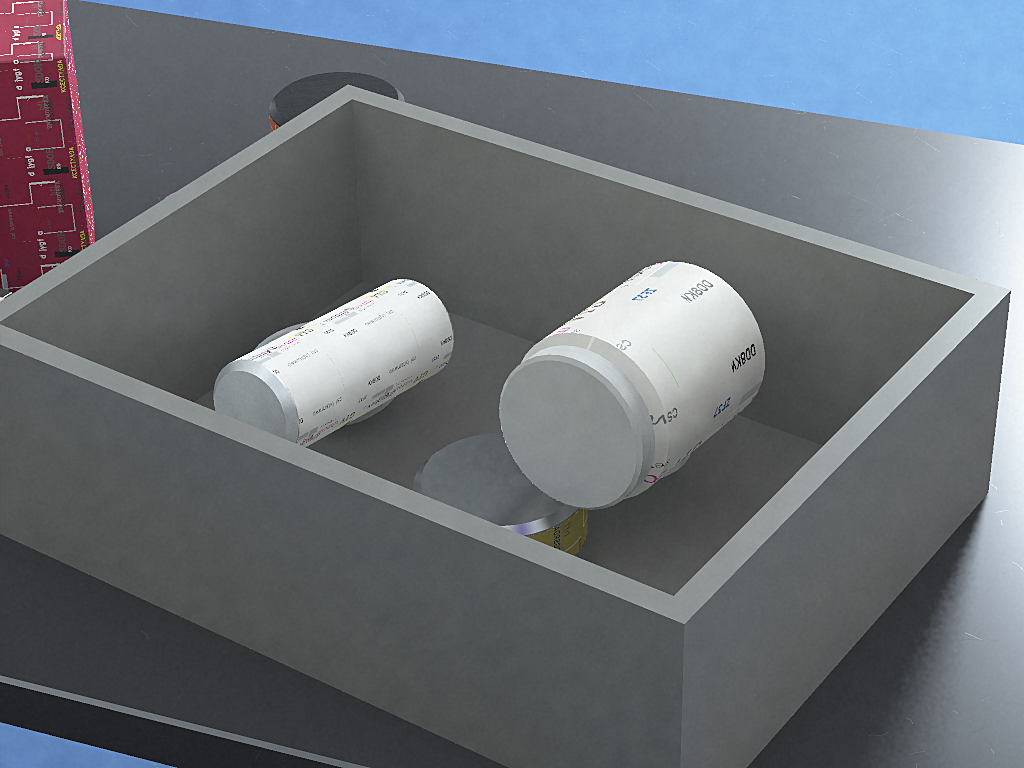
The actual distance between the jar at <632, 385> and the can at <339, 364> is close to 157 millimetres.
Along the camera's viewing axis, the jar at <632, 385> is 1119 millimetres out.
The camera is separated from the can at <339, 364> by 1193 millimetres.
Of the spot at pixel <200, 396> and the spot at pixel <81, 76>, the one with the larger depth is the spot at pixel <81, 76>.
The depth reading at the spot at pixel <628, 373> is 1123 millimetres.
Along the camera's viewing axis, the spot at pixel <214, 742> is 1105 millimetres out.
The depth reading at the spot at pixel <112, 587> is 1189 millimetres.
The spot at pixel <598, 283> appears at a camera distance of 1310 millimetres.
